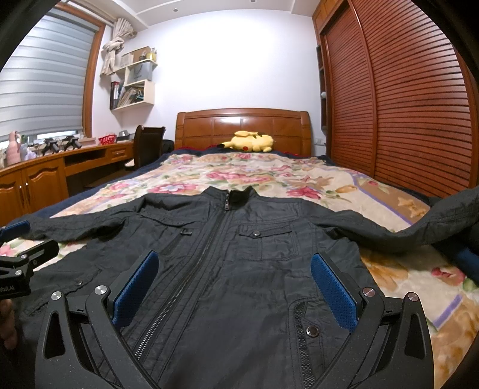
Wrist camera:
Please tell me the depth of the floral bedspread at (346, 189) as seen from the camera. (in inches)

Around 23.9 inches

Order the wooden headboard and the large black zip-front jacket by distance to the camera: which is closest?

The large black zip-front jacket

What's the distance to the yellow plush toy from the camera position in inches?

Around 64.2 inches

